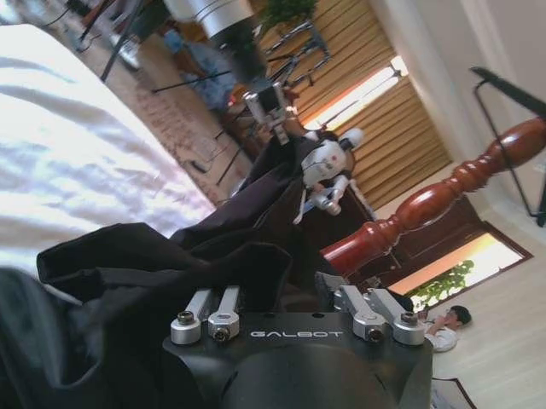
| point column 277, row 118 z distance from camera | 43.6 centimeters |
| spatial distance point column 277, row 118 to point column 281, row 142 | 3.1 centimeters |
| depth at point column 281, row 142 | 44.4 centimeters |
